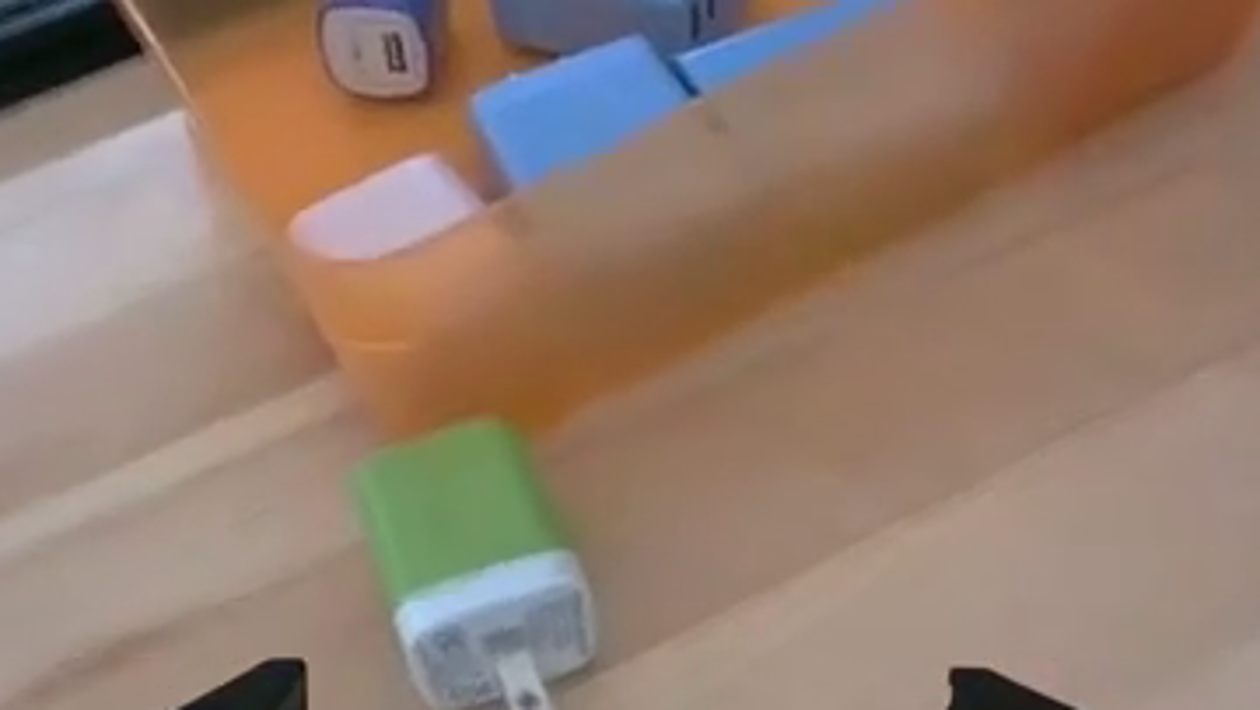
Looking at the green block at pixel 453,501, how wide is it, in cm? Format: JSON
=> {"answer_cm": 3.0}
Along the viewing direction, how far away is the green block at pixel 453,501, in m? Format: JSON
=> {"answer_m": 0.192}
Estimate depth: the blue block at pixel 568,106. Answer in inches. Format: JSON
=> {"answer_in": 9.8}
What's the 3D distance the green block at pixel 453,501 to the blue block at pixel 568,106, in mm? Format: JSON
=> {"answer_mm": 106}
